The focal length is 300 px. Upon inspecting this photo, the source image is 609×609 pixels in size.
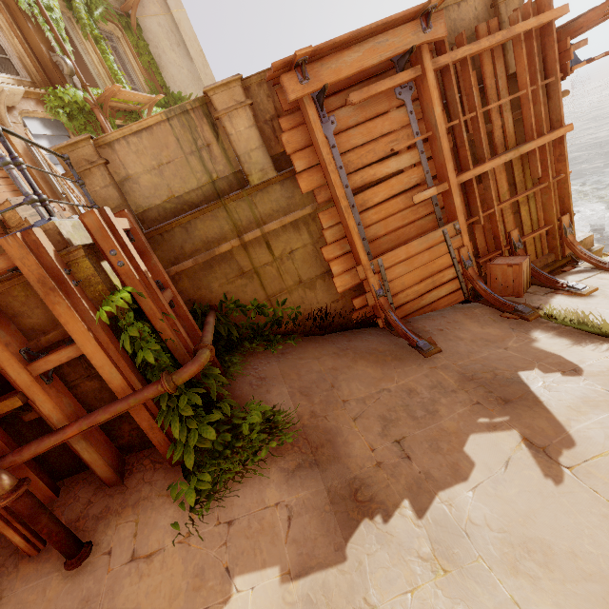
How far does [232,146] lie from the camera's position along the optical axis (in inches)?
192

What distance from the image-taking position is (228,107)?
466cm

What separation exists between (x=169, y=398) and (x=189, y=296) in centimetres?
226

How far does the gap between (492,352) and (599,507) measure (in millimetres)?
2226

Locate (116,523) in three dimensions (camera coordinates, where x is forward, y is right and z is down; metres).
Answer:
(3.20, -1.97, 2.30)

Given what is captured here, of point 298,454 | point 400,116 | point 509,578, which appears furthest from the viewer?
point 400,116

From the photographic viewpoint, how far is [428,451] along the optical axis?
328 centimetres

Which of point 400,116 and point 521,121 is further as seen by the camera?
point 521,121

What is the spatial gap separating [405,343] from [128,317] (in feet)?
13.3

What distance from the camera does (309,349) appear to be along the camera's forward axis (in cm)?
536

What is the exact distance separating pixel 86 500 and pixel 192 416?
149 centimetres

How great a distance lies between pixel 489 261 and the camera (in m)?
6.44

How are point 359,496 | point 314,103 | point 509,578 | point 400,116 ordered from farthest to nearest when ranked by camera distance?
1. point 400,116
2. point 314,103
3. point 359,496
4. point 509,578

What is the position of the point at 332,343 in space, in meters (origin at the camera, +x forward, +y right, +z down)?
(5.48, 0.51, 0.71)

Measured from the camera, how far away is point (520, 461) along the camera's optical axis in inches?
115

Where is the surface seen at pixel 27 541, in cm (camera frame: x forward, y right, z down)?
(304, -277, 237)

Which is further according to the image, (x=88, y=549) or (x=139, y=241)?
(x=139, y=241)

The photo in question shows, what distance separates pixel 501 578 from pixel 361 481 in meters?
1.27

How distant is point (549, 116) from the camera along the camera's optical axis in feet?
19.3

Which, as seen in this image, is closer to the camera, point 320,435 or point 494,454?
point 494,454

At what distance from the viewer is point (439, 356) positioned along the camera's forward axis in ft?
14.9

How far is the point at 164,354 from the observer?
11.1 ft

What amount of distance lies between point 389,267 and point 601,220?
15.3 m
